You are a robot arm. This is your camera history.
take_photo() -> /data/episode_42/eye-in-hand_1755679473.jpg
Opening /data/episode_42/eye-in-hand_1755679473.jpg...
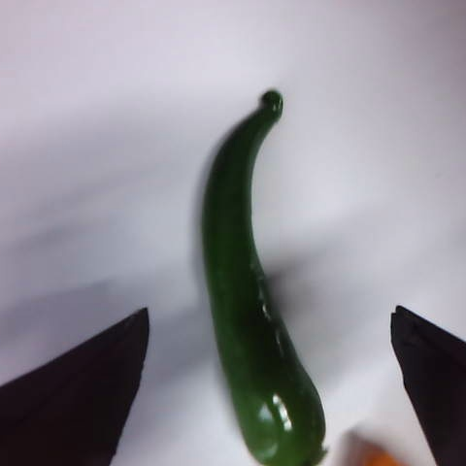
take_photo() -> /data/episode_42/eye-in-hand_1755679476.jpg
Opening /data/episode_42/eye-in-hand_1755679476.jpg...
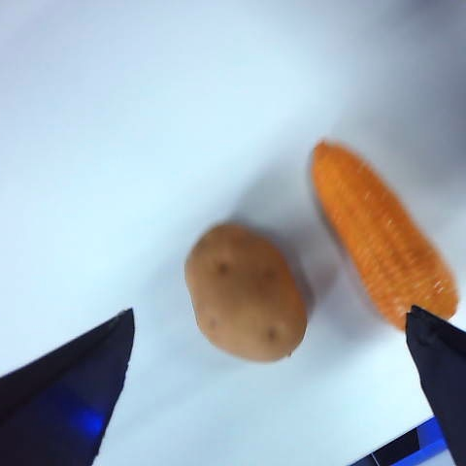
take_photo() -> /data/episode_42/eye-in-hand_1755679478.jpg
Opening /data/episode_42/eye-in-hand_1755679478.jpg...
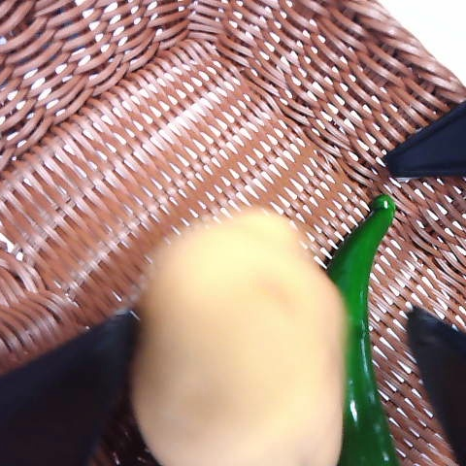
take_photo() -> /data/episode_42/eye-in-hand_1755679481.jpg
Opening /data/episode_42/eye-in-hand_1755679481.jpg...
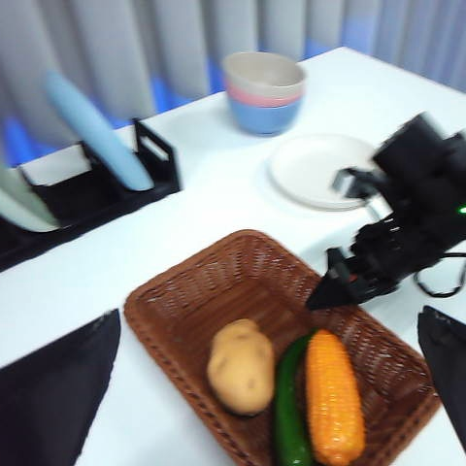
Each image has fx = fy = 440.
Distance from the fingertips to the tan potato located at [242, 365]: 31 centimetres.
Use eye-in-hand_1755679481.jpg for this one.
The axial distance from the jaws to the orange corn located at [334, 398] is 21 centimetres.
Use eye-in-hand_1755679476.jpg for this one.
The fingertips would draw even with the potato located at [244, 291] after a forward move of 10 centimetres.
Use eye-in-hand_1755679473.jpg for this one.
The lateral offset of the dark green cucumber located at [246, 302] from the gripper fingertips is 1 centimetre to the left.
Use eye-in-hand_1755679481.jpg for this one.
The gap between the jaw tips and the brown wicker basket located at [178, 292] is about 39 centimetres.
